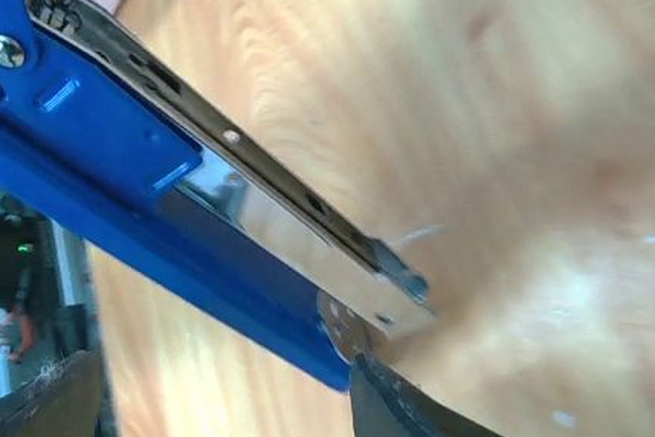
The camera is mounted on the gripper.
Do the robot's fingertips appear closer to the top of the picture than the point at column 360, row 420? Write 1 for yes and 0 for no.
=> 1
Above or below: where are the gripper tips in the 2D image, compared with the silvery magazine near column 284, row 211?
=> below
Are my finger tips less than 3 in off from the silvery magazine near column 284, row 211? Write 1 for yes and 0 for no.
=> 1
